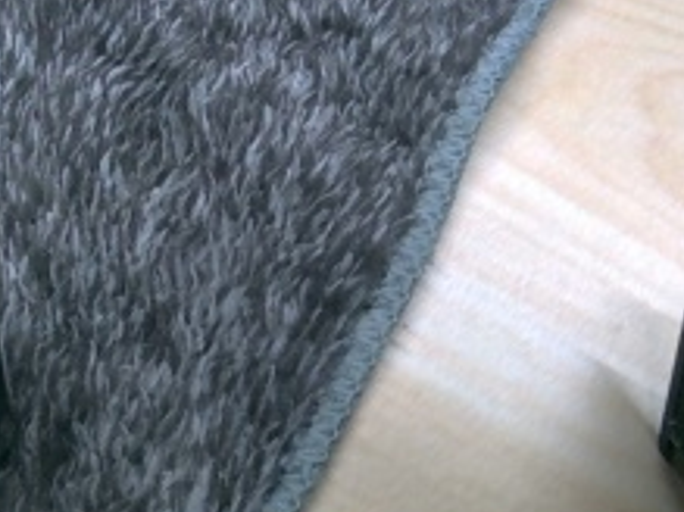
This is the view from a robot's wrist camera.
Q: From the spot at x=92, y=423, how far is the spot at x=635, y=238 (mm)?
A: 88
Q: Tell me the distance from the camera to the spot at x=498, y=76. Use mm.
A: 124
Q: Tell me the distance from the viewpoint to the spot at x=45, y=204. Use mm.
A: 95
Q: So how far away from us is the spot at x=635, y=238 in this picture (mm)?
A: 115
Q: Compare the spot at x=92, y=423 with the spot at x=382, y=316: which one is closer to the camera?
A: spot at x=92, y=423
